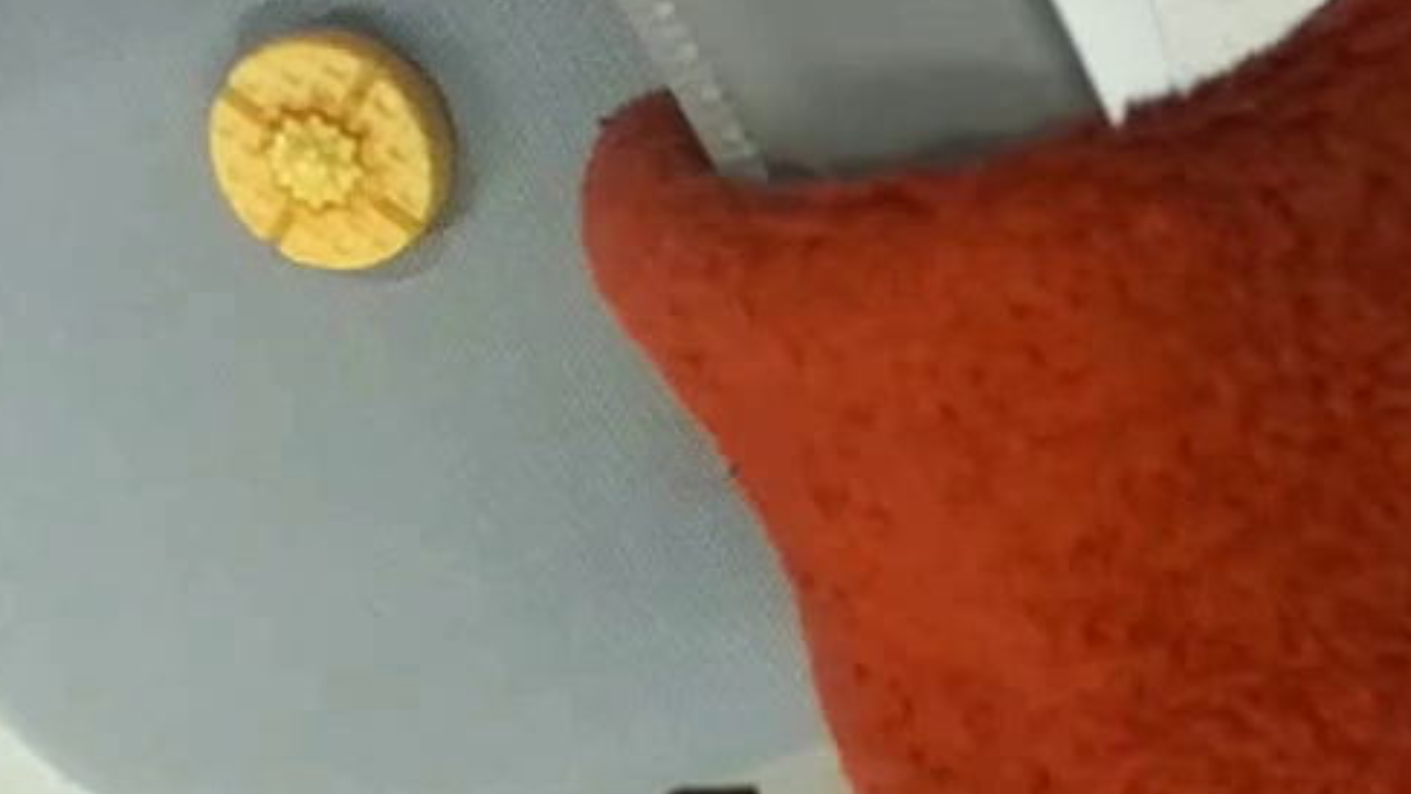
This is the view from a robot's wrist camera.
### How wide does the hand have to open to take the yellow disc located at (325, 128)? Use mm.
73 mm.

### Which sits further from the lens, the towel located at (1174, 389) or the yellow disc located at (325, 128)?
The yellow disc.

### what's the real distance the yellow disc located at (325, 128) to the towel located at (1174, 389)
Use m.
0.549 m.

